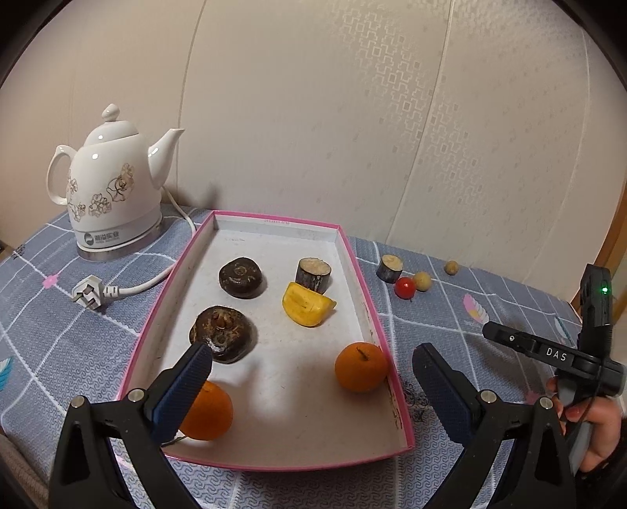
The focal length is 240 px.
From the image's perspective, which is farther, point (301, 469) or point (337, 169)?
point (337, 169)

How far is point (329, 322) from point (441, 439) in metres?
0.155

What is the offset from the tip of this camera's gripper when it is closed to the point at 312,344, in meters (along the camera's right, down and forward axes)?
(0.001, 0.028, 0.076)

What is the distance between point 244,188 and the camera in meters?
0.375

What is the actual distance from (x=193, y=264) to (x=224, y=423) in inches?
7.53

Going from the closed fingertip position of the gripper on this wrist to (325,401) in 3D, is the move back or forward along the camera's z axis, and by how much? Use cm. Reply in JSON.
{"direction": "forward", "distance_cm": 3.3}

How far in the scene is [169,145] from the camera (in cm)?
23.9

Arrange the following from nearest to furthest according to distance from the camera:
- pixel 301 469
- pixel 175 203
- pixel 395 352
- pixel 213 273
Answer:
pixel 301 469 → pixel 395 352 → pixel 213 273 → pixel 175 203

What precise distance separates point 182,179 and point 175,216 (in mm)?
79

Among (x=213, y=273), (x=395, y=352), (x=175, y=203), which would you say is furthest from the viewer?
(x=175, y=203)

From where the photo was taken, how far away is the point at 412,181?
13.59 inches

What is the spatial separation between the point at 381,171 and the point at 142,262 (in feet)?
1.185

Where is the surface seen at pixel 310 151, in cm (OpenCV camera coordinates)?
(-0.2, -18.5, 33.4)

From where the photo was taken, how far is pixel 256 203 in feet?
1.275

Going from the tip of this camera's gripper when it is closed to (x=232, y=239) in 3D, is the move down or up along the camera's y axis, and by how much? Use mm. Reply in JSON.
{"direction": "up", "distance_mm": 81}

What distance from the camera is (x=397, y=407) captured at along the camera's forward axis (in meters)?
0.145

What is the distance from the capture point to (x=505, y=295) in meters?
0.355

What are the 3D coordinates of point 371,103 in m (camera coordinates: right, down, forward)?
(0.087, -0.248, 0.282)

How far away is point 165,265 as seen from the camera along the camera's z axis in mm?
242

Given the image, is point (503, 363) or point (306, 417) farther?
point (503, 363)

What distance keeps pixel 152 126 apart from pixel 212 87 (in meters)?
0.138

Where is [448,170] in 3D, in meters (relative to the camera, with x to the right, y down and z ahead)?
(0.224, -0.167, 0.324)

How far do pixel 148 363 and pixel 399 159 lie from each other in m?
0.403

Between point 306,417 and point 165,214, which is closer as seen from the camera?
point 306,417

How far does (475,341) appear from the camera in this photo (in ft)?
0.801

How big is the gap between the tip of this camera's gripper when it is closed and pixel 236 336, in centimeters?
7.0

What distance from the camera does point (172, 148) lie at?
248mm
